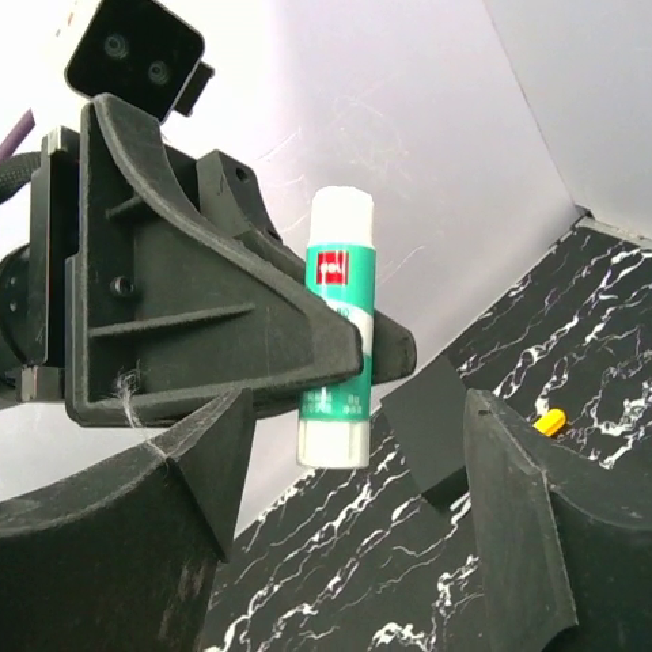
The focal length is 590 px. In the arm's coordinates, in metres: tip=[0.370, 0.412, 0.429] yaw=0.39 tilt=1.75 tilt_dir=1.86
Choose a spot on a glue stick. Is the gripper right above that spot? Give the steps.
Glue stick: at (342, 254)
Spot straight below the gripper: (354, 401)
Offset right in the picture ≈ 0.009 m, ignoring height (the point only appears left of the landing spot because of the viewpoint)
Offset up in the picture ≈ 0.031 m
Picture right, in the arm's axes = (cos(yaw), sin(yaw)) = (cos(0.39), sin(0.39)) = (0.925, 0.380)
Picture up, in the arm's axes = (-sin(yaw), cos(yaw)) = (-0.380, 0.925)
Move = offset right × picture right + offset up × picture up = 0.009 × (0.925, 0.380) + 0.031 × (-0.380, 0.925) = (-0.003, 0.032) m
New position = tip + move = (0.370, 0.412) + (-0.003, 0.032) = (0.367, 0.444) m
Distance to move = √((-0.003)² + 0.032²) = 0.032 m
Lined up (within 0.02 m)? 0.032 ≥ 0.02, so no
